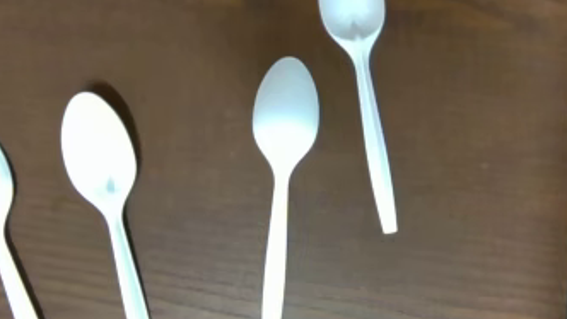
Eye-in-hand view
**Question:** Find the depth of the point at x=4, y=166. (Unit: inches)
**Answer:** Approximately 12.8in.

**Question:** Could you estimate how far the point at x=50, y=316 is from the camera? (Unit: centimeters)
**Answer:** The point at x=50, y=316 sits about 32.3cm away.

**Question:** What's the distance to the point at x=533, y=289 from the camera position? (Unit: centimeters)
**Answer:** Around 31.0cm.

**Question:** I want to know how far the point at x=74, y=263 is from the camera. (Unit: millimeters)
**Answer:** Depth: 324mm.

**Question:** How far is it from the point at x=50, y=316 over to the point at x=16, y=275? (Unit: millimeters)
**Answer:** About 29mm, straight-line.

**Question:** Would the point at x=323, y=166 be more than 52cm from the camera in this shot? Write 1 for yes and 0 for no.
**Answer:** 0

